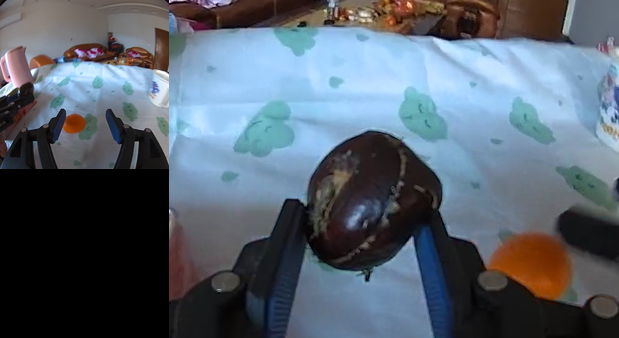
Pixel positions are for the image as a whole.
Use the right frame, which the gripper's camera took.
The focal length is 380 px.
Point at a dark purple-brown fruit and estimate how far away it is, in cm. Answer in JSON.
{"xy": [373, 199], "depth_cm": 9.8}
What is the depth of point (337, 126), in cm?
33.2
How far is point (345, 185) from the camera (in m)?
0.103
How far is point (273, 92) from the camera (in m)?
0.342
